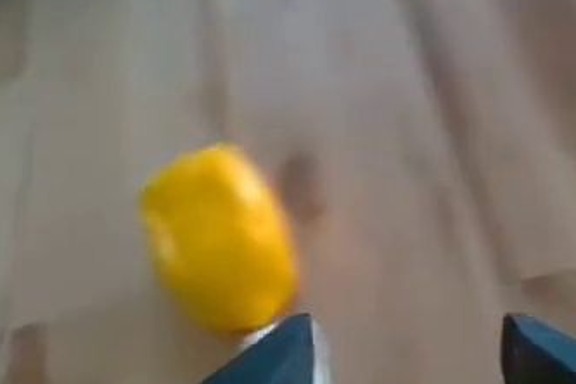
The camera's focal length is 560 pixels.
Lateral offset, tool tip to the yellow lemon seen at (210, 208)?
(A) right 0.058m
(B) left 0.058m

B

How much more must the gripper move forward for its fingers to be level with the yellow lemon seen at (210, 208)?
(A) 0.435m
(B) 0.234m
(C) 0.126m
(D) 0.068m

D

